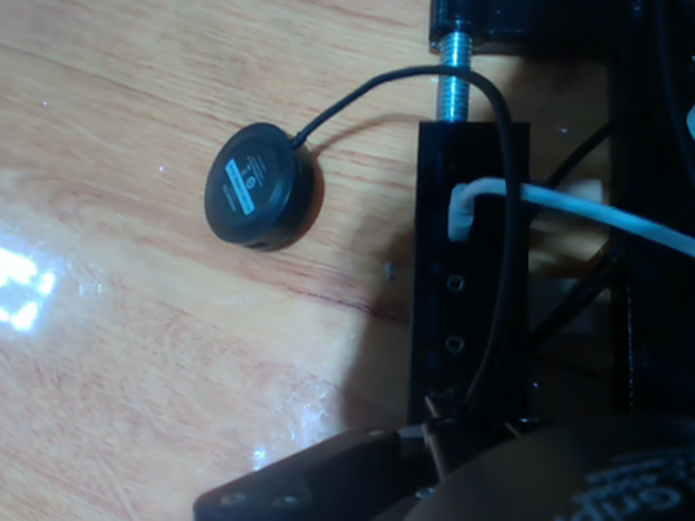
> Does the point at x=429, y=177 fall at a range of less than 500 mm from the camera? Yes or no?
yes
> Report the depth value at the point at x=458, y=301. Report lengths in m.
0.235 m
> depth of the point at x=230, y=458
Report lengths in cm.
31.6 cm
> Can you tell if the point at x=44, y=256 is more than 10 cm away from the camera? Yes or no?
yes
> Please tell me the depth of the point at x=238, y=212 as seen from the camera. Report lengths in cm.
31.0 cm
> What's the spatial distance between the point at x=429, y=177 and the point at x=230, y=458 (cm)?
16.9 cm
